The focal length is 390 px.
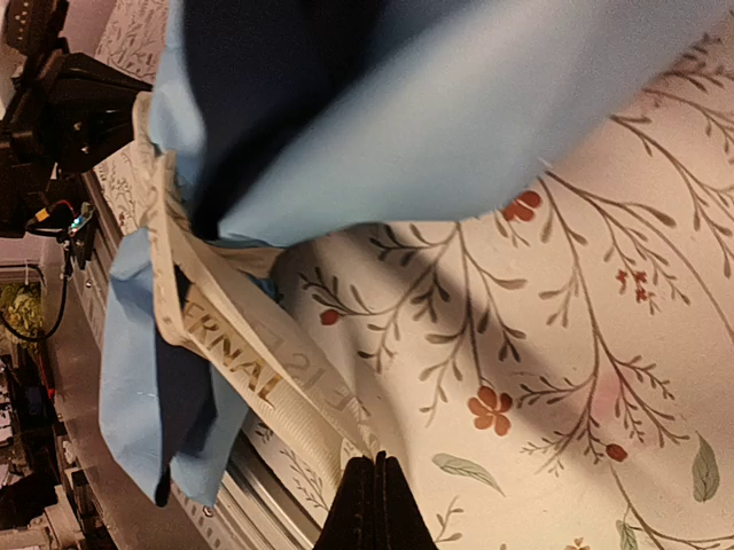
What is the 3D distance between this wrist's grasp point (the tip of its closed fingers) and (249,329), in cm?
5.2

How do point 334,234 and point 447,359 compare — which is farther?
point 334,234

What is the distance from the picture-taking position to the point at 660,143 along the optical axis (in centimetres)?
9.4

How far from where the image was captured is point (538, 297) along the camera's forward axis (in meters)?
0.12

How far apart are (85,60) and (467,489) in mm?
302

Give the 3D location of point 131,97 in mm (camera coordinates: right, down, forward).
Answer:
(-136, -100, 180)

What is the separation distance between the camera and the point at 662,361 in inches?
3.78

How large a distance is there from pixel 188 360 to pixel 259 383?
0.04 m

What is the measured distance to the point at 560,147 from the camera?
65 millimetres

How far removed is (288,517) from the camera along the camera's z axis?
192 millimetres

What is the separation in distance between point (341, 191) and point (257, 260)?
59 millimetres

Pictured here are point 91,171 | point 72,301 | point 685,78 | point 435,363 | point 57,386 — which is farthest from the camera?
point 57,386

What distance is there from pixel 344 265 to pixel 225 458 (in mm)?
113

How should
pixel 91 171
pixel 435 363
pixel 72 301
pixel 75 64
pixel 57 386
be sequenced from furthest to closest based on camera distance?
1. pixel 57 386
2. pixel 72 301
3. pixel 91 171
4. pixel 75 64
5. pixel 435 363

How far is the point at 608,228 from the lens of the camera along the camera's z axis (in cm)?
10.6

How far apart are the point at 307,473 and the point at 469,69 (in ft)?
0.62

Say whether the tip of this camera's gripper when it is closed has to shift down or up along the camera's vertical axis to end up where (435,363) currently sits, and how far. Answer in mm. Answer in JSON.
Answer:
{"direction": "up", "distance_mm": 19}

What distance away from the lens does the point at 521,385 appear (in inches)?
4.83

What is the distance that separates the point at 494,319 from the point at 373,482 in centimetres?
7.1

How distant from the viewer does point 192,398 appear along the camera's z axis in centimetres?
13.2

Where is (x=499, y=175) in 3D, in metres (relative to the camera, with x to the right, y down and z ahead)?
(0.025, -0.019, 0.070)

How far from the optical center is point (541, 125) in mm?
62

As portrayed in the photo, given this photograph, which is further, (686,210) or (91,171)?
(91,171)

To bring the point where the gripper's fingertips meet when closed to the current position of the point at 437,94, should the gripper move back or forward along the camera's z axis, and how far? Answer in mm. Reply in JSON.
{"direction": "back", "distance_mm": 32}

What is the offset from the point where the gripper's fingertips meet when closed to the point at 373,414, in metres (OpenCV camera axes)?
(0.000, 0.007, 0.063)

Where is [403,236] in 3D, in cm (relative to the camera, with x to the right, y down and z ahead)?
(1.3, -1.4, 14.7)

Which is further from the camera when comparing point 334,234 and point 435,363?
point 334,234
